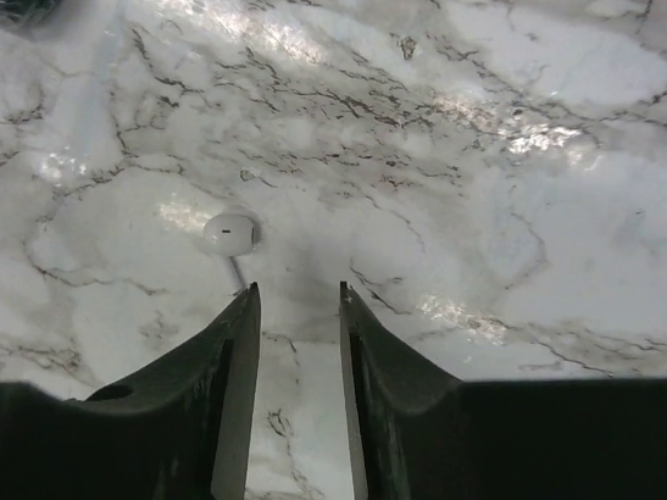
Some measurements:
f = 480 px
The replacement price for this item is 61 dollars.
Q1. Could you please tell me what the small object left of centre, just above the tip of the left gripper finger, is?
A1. It is a white wireless earbud.

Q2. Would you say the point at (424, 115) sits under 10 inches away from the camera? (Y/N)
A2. Y

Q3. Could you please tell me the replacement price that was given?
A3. 61 dollars

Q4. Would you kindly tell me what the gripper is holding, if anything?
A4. The gripper isn't holding anything; its fingers are apart with nothing between them.

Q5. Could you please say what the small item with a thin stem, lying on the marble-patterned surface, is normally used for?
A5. It is normally worn in the ear to listen to music, calls or other audio.

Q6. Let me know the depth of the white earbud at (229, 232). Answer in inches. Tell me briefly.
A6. I'd say 7 inches.

